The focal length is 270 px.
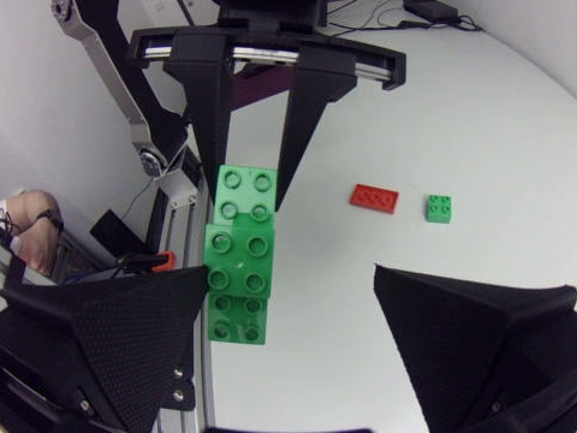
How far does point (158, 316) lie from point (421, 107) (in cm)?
53.1

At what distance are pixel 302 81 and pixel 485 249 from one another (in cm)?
30.7

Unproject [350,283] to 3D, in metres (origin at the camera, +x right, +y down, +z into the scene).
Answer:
(0.074, 0.081, 0.318)

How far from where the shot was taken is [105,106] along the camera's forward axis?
3.959ft

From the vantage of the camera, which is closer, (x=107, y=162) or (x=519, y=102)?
(x=519, y=102)

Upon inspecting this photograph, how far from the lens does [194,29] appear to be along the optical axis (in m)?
0.11

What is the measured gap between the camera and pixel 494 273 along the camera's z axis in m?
0.26

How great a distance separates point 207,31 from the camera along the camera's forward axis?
111 millimetres

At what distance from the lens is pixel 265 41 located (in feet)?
0.39

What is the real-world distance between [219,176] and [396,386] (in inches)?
10.55

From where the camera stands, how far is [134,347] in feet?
0.19

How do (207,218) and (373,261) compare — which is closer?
(373,261)

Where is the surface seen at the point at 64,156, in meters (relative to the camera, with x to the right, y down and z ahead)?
(-1.092, -0.269, 0.974)

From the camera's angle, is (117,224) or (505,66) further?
(117,224)

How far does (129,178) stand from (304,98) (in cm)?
160.6

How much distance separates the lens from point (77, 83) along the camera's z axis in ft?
3.29

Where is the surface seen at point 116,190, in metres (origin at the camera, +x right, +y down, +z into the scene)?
(-0.965, -0.132, 1.308)

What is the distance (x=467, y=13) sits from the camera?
1.997 feet

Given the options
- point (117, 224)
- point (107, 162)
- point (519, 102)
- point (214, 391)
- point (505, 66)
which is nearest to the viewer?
point (214, 391)

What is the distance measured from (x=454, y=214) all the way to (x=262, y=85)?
0.58 m

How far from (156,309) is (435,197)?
34.2cm

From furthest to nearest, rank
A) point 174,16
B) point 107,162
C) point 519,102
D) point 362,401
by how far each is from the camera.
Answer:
point 174,16 → point 107,162 → point 519,102 → point 362,401

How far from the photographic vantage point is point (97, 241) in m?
1.07
